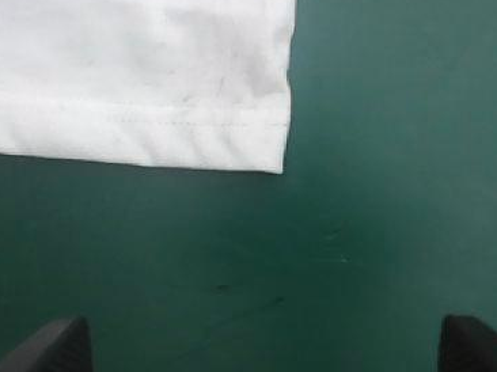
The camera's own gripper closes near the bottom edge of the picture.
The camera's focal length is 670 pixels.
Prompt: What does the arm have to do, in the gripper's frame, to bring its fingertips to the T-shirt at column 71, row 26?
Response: 61 millimetres to the left, 45 millimetres up and 120 millimetres forward

